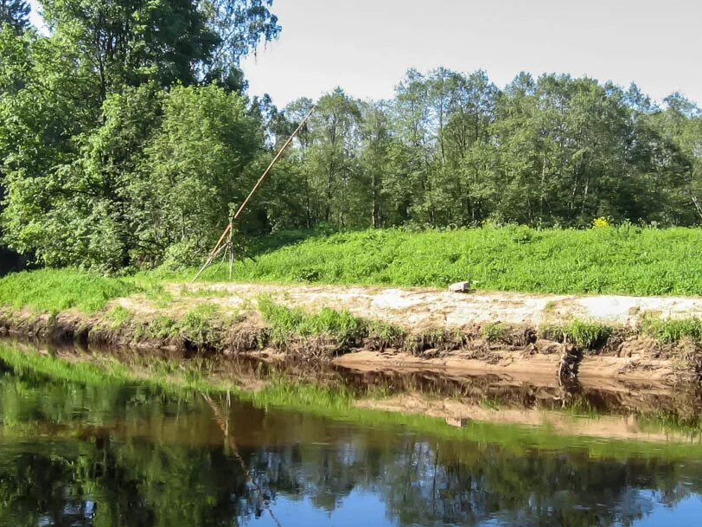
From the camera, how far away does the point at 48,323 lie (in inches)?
1022

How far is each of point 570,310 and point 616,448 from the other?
6720 mm

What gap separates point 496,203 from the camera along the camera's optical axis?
43.1 metres

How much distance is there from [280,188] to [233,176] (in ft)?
22.0

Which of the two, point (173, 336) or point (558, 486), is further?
point (173, 336)

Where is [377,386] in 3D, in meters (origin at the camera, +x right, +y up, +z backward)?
(0.59, -2.70, -16.88)

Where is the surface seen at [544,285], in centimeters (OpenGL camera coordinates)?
(510, -57, -1989)

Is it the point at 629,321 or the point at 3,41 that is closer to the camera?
the point at 629,321

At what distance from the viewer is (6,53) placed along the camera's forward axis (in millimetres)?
33324

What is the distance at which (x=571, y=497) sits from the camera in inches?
367

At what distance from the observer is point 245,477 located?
34.3 feet

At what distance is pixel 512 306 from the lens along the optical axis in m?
18.5

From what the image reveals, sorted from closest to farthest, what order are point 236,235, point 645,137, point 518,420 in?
point 518,420 < point 236,235 < point 645,137

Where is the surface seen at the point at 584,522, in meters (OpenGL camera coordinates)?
(2.67, -2.95, -8.57)

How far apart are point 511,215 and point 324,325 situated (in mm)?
25426

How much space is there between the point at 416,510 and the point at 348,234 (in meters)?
21.9

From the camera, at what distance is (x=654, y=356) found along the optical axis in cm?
1627

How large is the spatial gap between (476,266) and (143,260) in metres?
14.6

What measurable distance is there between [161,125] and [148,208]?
3.83 meters

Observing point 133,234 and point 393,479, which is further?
point 133,234

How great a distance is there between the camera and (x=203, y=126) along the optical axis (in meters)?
28.7

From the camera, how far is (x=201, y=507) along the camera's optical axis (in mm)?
9235

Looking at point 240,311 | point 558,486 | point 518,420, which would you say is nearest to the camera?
point 558,486
